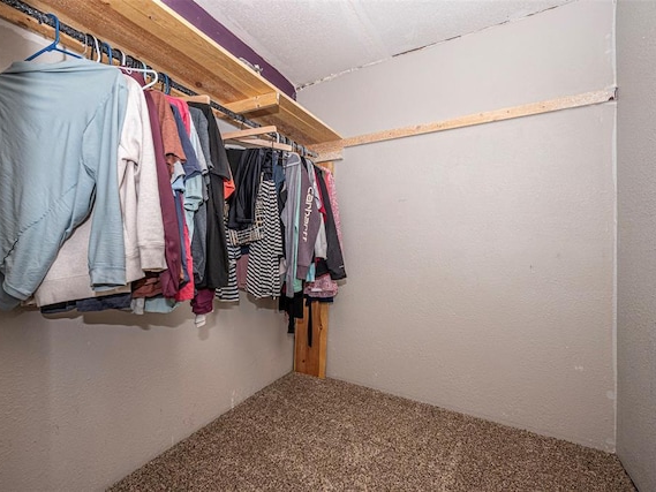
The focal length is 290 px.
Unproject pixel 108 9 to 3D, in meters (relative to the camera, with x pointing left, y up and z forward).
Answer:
(0.79, 0.86, 1.04)

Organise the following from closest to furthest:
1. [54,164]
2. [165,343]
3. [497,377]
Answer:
[54,164] < [165,343] < [497,377]

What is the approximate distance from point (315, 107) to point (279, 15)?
73 cm

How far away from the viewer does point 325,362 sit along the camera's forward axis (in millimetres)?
2283

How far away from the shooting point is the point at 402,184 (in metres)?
1.99

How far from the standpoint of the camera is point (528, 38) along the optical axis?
165 centimetres

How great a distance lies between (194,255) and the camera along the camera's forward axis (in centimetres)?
108

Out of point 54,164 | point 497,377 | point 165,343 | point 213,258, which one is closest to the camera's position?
point 54,164

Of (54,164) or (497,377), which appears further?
(497,377)

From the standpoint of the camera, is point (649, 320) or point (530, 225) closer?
point (649, 320)

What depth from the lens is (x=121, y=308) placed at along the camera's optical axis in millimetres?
926

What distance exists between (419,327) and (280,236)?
1119 millimetres

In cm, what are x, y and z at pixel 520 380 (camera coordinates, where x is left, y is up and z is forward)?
(-110, -77, 166)

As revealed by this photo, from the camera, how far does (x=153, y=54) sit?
1.28m

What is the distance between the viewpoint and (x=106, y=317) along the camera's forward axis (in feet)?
3.95

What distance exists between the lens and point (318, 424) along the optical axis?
1666 mm

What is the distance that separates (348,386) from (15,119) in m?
2.18

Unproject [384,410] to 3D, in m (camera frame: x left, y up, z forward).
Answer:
(-0.36, -1.04, 1.82)

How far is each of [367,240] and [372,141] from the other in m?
0.71

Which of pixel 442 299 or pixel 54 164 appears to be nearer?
pixel 54 164

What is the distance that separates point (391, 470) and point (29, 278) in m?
1.57

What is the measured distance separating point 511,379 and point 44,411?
2.19 meters

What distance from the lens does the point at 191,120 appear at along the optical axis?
1123mm
